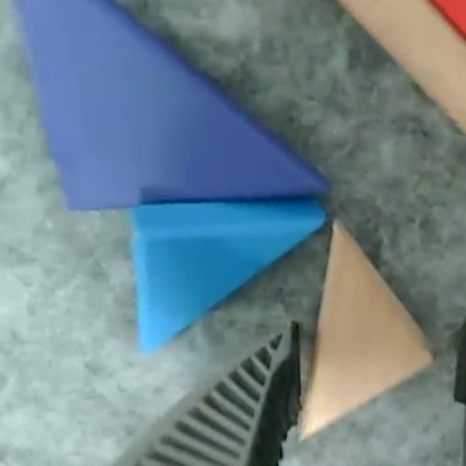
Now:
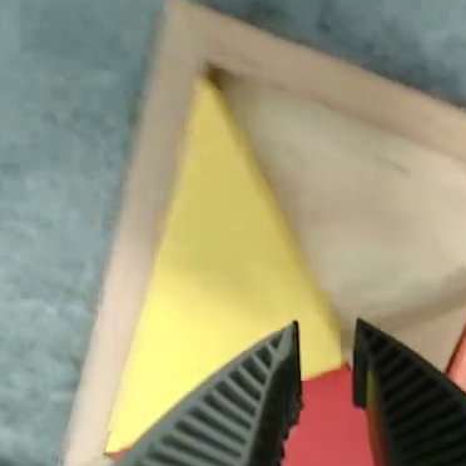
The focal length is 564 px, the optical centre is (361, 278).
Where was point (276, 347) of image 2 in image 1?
on the gripper
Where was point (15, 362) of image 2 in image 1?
out of view
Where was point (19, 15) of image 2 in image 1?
out of view
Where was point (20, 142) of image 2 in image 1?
out of view
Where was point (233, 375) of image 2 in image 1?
on the gripper
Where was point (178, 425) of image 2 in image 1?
on the gripper
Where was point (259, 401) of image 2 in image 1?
on the gripper
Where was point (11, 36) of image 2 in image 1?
out of view
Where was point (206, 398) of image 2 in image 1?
on the gripper
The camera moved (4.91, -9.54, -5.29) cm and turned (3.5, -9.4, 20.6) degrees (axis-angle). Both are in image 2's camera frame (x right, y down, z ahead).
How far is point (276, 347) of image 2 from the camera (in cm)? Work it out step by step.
Match in image 1: it moves with the camera, so can't triangulate
Depth: about 11.7 cm
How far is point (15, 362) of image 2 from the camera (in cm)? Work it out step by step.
Match in image 1: out of view, so can't triangulate
Depth: about 14.9 cm
